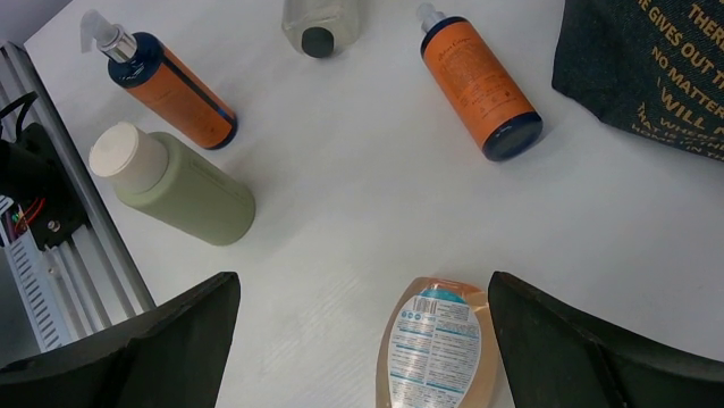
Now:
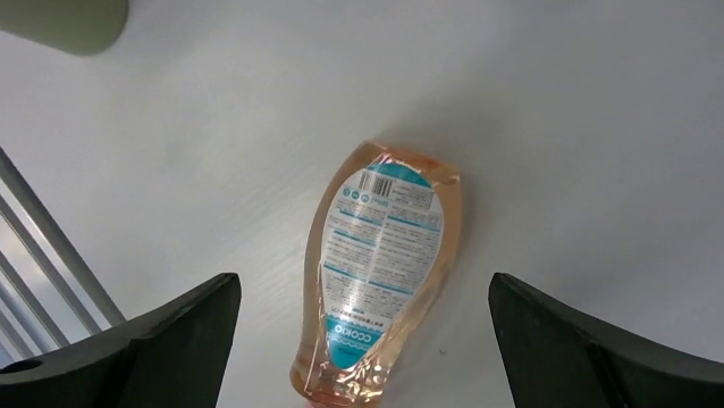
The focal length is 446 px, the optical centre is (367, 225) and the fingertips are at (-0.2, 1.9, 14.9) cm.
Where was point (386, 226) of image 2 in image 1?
[435, 336]
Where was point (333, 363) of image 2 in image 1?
out of view
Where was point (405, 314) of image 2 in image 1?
out of view
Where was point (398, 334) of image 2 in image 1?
out of view
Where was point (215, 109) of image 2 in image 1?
[310, 271]
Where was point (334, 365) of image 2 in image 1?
out of view
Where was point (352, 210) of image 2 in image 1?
[409, 327]
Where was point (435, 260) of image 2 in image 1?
[478, 363]
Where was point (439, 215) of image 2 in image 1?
[476, 324]
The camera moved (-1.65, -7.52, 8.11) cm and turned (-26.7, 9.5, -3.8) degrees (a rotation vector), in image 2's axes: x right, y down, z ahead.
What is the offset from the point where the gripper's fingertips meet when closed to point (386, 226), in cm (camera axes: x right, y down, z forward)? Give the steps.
In image 1: (435, 336)
Lens distortion: small
With the camera's turn undone = (435, 336) rotated by (26.7, -9.5, 3.8) degrees = (359, 126)
Disparity in y = 126 - 226 = -100 px
Pixels from centre = 126 - 225 = -99 px
Depth = (focal length × move down - pixels from centre × move ahead) / disparity = (446 × (-7.52) - (-99) × 8.11) / (-100) = (-3353.92 - (-802.89)) / (-100) = -2551.03 / (-100) = 25.5 cm
Right of the camera = (x - centre x) × depth / focal length = (386 - 367) × 25.5 / 446 = 1.1 cm
Down from the camera = (y - centre y) × depth / focal length = (226 - 225) × 25.5 / 446 = 0.1 cm
From the fingertips = (right, down, depth) - fingertips = (1.1, 0.1, 25.5) - (-0.2, 1.9, 14.9) = (1.3, -1.8, 10.6) cm
Is that point where the fingertips would close? no
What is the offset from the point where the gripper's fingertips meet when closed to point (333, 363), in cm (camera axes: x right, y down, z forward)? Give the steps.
In image 1: out of view, so can't triangulate
Depth by eye ≈ 26.9 cm
Right of the camera = (x - centre x) × depth / focal length = (333 - 367) × 26.9 / 446 = -2.1 cm
Down from the camera = (y - centre y) × depth / focal length = (363 - 225) × 26.9 / 446 = 8.3 cm
From the fingertips = (right, down, depth) - fingertips = (-2.1, 8.3, 26.9) - (-0.2, 1.9, 14.9) = (-1.9, 6.4, 12.0) cm
Is that point where the fingertips would close? no
